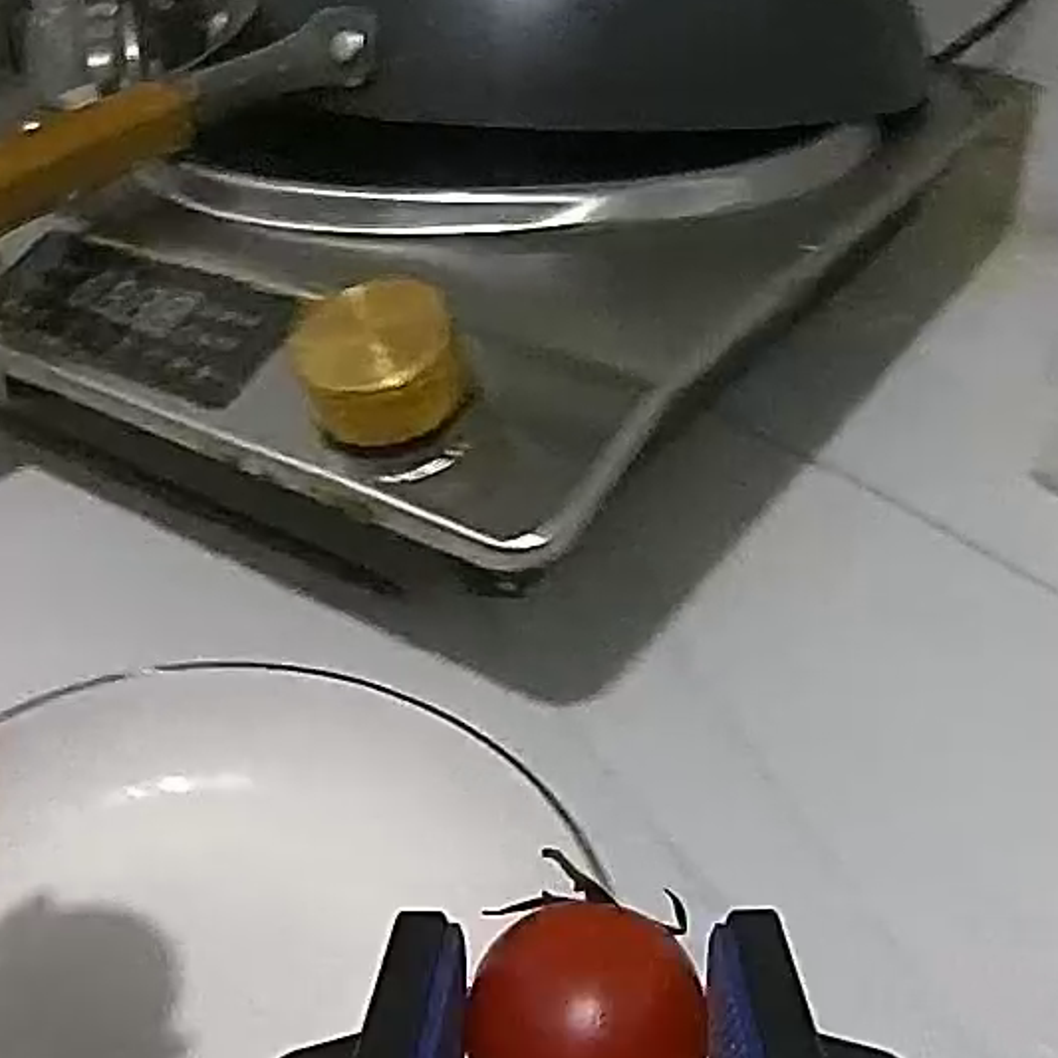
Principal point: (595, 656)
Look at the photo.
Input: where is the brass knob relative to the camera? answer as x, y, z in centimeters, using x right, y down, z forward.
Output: -4.7, -6.1, 26.7
